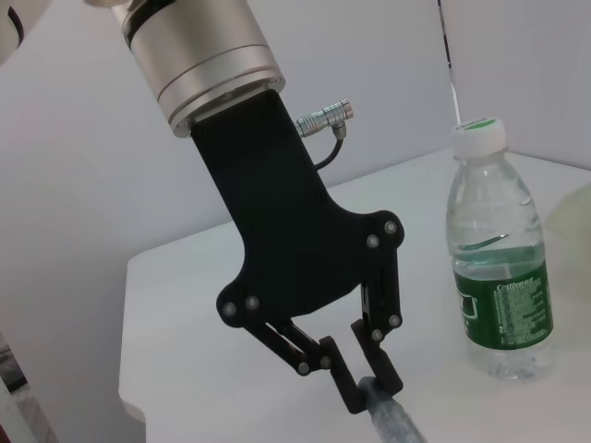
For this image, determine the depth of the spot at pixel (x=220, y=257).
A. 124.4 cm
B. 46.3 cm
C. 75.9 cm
C.
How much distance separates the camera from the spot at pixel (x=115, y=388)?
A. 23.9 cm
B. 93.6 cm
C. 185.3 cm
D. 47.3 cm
B.
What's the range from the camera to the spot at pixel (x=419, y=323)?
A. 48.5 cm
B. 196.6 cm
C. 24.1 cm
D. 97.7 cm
A.
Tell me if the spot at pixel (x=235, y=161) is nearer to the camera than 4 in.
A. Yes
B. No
B.
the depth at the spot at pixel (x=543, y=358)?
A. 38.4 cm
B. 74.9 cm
A.
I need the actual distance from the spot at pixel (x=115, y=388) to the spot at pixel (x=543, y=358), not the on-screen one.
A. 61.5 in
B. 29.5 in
B.
